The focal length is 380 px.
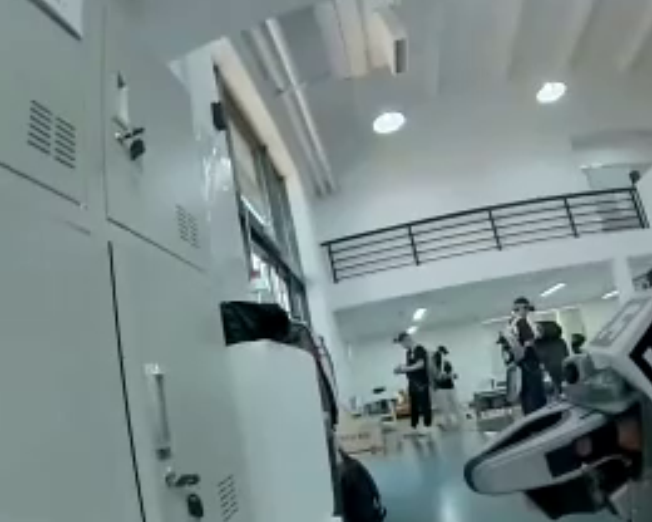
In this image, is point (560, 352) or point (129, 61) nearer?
point (129, 61)

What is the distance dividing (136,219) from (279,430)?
477 millimetres

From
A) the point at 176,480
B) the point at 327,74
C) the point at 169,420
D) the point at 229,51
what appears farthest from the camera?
the point at 327,74

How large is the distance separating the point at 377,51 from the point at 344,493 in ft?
19.81

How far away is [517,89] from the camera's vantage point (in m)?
7.40

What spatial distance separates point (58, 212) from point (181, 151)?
16.31 inches

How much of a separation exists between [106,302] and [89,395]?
111mm

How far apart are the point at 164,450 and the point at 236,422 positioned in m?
0.27

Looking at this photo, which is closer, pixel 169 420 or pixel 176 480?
pixel 176 480

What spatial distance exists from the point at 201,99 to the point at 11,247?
269.8cm

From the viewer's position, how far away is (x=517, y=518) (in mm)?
2099

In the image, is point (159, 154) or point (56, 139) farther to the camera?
point (159, 154)

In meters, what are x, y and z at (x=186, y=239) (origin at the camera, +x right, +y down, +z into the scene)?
(-0.233, -0.044, 0.633)

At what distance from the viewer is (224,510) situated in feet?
1.54

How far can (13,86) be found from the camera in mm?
319

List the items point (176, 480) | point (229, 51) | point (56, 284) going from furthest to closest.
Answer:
1. point (229, 51)
2. point (176, 480)
3. point (56, 284)

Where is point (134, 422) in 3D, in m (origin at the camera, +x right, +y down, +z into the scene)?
(-0.208, 0.167, 0.347)

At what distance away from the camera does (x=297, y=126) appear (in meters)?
6.49

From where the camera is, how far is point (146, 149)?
0.58 meters

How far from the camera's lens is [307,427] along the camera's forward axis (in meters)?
0.92

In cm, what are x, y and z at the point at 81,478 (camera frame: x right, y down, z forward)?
(-21.4, 18.0, 24.8)

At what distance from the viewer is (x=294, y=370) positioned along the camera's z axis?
36.23 inches

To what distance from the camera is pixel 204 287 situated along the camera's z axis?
64.7cm
